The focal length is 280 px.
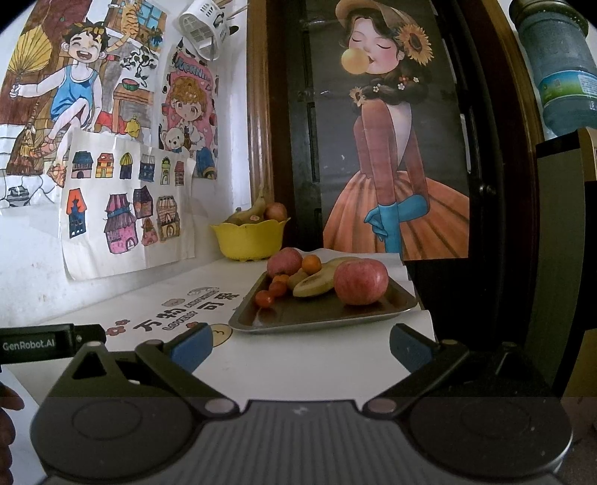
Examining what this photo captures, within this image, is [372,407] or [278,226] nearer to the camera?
[372,407]

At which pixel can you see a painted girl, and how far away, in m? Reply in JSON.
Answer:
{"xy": [392, 149], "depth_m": 0.962}

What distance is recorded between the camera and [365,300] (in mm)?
318

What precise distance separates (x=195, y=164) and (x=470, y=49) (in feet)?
4.113

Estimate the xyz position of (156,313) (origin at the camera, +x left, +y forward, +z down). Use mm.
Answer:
(203, 346, 77)

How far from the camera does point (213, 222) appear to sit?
76.6 cm

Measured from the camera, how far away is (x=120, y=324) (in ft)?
1.000

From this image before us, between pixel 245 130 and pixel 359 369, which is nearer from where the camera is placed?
pixel 359 369

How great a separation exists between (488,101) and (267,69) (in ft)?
2.946

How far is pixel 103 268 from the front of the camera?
39.3cm

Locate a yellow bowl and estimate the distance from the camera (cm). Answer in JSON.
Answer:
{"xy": [249, 239], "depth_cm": 67.4}

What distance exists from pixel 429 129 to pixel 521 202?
456 mm

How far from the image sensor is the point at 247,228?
660 mm

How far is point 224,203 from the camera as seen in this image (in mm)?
826

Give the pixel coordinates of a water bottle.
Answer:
(559, 67)

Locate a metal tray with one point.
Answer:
[325, 315]

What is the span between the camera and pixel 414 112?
0.919 metres

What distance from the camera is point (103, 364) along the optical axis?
6.1 centimetres

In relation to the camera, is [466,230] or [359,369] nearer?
[359,369]

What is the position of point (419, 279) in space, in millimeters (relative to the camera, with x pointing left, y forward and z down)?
(-474, 1038, 80)

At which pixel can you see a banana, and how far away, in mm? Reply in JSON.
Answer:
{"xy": [317, 282], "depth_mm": 390}

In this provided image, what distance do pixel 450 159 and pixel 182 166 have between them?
95.6cm
